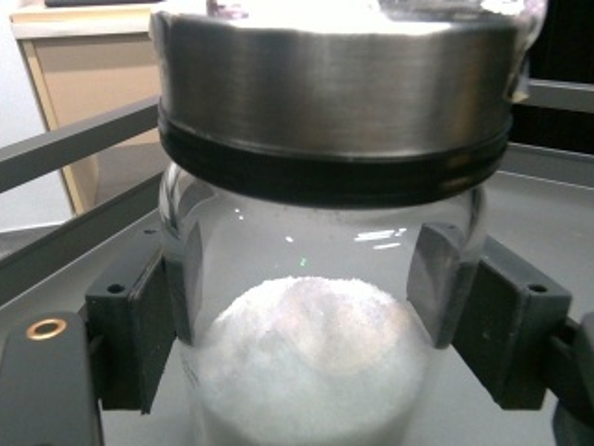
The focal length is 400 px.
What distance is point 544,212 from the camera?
376 mm

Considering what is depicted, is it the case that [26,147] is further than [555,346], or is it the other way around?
[26,147]

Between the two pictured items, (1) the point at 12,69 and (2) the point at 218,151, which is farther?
(1) the point at 12,69

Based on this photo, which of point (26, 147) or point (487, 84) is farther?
point (26, 147)

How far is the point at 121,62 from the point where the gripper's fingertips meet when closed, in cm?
134.8

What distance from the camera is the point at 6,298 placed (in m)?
0.244

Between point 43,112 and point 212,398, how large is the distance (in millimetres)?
1375

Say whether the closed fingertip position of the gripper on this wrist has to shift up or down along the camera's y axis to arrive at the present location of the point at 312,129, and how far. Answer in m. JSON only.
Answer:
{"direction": "up", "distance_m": 0.020}

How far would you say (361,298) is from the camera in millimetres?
66

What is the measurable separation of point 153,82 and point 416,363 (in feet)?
4.605

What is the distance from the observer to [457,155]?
59 millimetres

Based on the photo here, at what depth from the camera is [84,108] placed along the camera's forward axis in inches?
48.72

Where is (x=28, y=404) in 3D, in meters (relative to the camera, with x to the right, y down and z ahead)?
(-0.036, 0.024, 0.050)

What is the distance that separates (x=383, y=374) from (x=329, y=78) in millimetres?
53

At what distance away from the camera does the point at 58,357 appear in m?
0.058

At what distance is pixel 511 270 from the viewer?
8.6cm

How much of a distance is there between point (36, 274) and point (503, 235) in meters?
0.358

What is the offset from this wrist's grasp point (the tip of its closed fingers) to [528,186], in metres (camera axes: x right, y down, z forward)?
(0.228, -0.044, 0.305)

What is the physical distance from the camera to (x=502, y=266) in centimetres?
8.8

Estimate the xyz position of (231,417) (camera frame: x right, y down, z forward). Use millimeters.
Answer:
(-14, 40, 81)

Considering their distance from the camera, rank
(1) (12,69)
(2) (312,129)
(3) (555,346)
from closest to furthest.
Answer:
1. (2) (312,129)
2. (3) (555,346)
3. (1) (12,69)

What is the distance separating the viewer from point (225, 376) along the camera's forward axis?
0.076 metres

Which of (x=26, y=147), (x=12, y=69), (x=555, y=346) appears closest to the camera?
(x=555, y=346)

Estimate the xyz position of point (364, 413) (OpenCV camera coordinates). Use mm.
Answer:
(13, 36, 78)

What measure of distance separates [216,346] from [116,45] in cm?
137.6

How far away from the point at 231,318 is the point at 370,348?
2.5 cm

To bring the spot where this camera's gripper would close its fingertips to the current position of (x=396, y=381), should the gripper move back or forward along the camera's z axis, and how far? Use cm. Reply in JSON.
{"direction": "back", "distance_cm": 3.7}
